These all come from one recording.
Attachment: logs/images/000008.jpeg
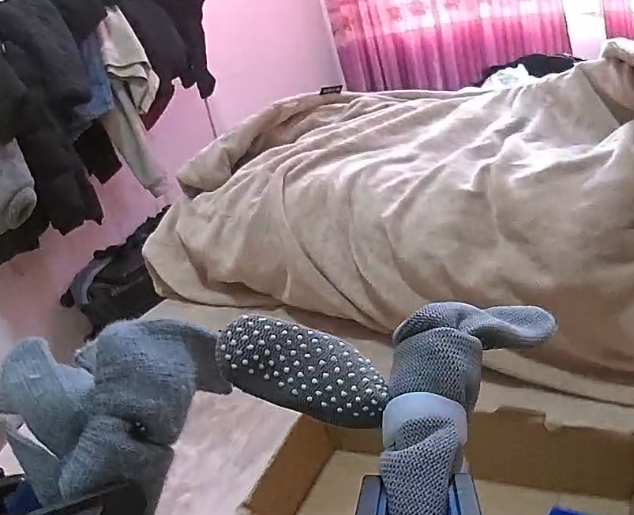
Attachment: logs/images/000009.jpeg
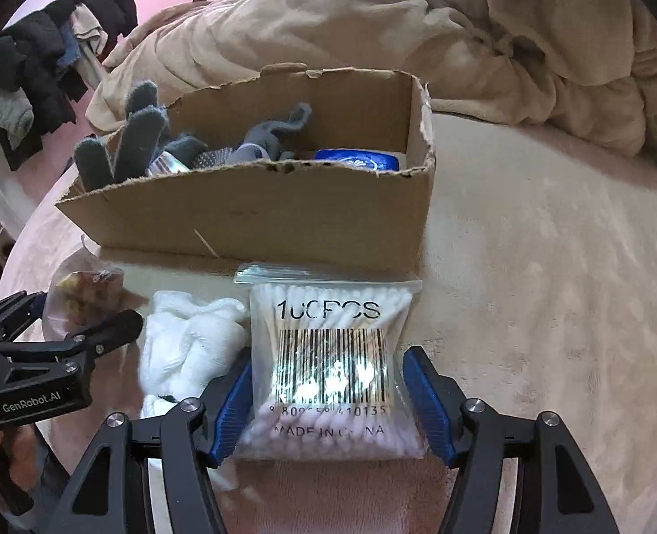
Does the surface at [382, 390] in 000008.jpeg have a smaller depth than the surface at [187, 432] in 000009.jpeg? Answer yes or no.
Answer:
No
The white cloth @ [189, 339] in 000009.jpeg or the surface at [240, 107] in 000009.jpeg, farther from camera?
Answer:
The surface at [240, 107] in 000009.jpeg
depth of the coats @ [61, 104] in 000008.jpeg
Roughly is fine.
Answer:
4 ft
